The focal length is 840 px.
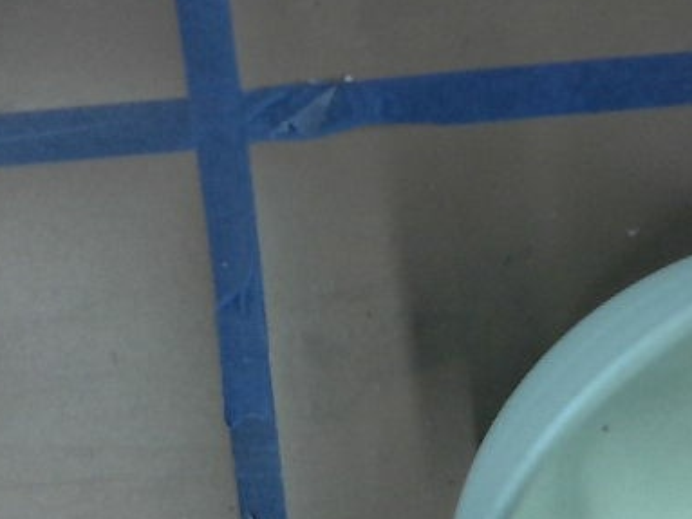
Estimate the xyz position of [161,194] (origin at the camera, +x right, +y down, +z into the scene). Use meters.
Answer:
(-0.036, -0.013, 0.168)

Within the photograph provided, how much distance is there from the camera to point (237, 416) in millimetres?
177

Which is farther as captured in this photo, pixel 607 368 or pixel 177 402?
pixel 177 402

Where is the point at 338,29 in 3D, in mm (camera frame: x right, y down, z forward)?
(-1, -43, 160)

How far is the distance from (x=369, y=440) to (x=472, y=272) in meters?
0.042

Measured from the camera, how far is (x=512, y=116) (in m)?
0.162

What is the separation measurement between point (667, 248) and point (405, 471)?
71 millimetres

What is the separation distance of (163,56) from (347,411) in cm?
8.0

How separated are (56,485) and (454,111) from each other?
115 mm

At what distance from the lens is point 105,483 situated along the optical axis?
0.181 meters

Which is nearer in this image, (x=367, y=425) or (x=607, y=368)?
(x=607, y=368)

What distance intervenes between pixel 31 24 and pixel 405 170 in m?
0.076

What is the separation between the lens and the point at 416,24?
15.9 cm

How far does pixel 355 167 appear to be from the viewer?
16.5 cm

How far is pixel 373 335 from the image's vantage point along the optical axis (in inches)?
6.79

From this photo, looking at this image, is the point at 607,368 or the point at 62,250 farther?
the point at 62,250

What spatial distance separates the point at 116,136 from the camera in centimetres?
16.5

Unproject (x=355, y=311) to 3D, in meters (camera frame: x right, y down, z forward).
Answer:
(0.002, 0.011, 0.172)

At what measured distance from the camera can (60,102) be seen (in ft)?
0.539

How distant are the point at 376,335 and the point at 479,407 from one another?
27 mm

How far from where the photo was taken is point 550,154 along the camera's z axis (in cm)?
16.3
